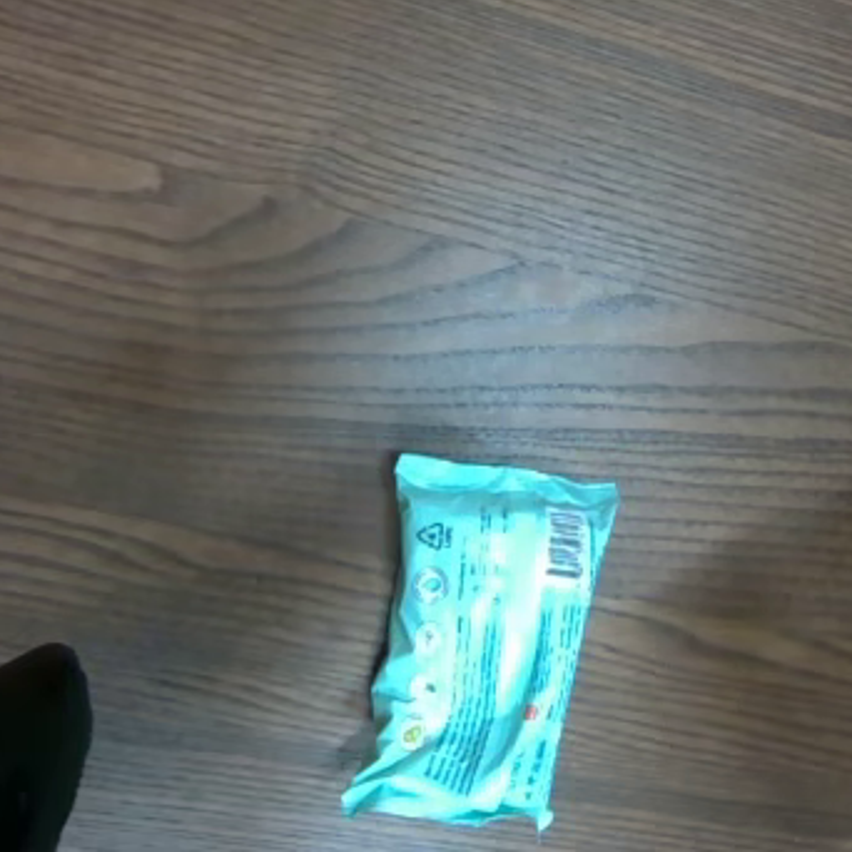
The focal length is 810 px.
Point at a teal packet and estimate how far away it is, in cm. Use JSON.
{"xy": [504, 526], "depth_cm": 28.7}
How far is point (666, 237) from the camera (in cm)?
31.8
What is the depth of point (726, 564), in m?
0.33
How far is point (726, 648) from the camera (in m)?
0.33
